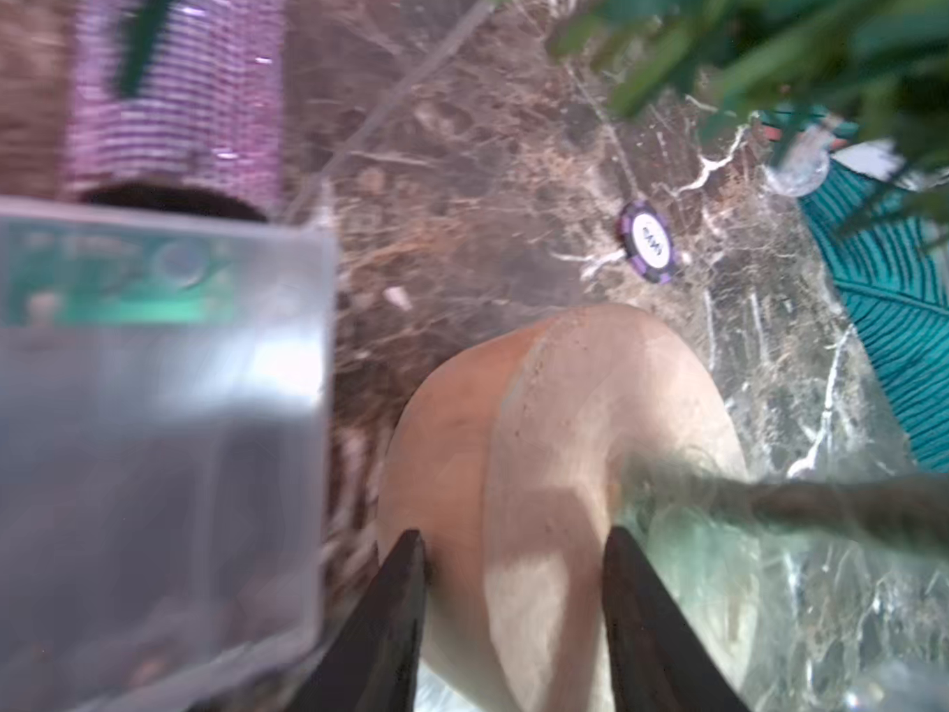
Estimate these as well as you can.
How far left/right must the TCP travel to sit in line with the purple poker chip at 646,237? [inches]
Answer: 2.6 inches to the right.
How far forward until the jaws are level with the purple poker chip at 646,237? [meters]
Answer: Close to 0.151 meters.
